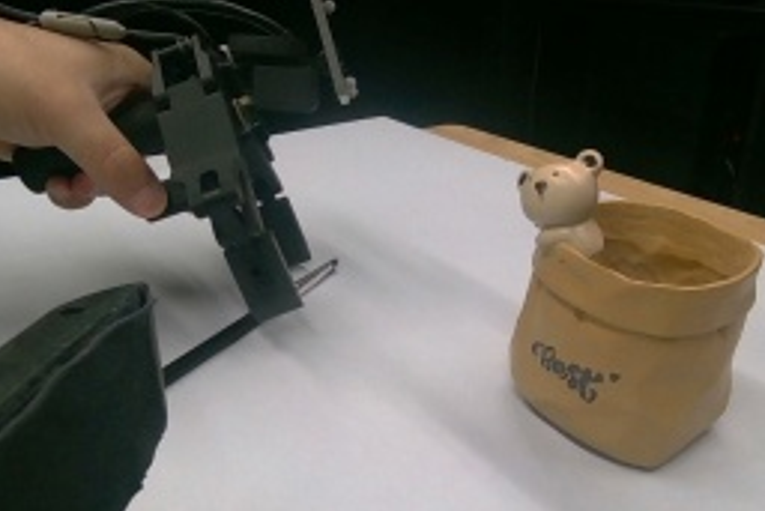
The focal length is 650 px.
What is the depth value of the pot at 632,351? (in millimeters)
Somewhere near 219 millimeters.

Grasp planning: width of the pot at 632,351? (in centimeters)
I'd estimate 7.4 centimeters.

